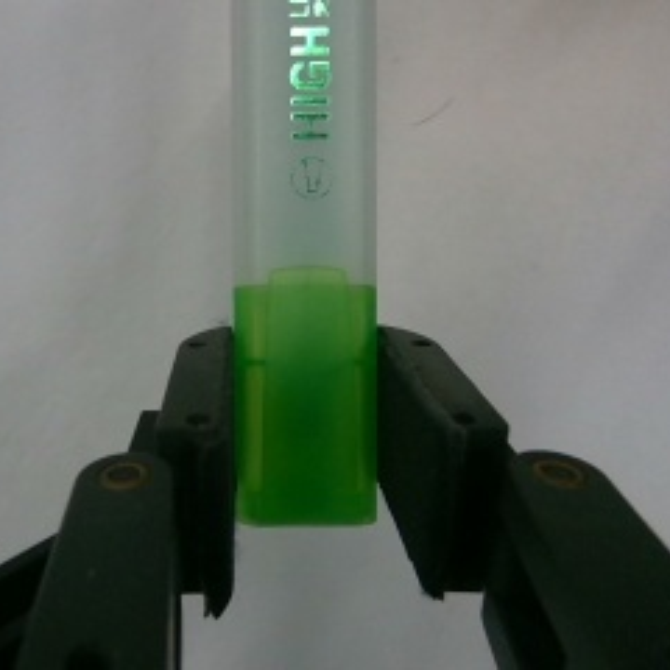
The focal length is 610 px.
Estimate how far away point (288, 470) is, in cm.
8.6
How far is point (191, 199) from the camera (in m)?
0.151
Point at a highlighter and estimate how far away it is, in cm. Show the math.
Position in the image: (305, 62)
Edge pixels: (235, 262), (372, 262)
Size in the image = 372 - 235 = 137 px
Real size ~ 1.9 cm
Distance from the camera = focal length * real size / size in the image = 610 * 1.9 / 137 = 8.5 cm
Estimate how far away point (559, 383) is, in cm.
16.3
